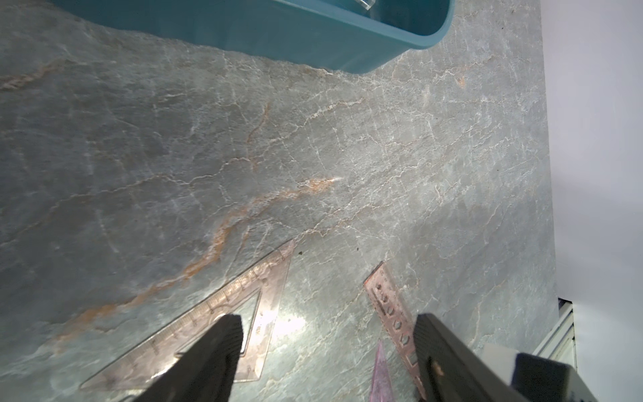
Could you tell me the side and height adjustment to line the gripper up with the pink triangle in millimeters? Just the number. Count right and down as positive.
[+51, +140]
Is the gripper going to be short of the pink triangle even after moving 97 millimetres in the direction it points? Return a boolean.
false
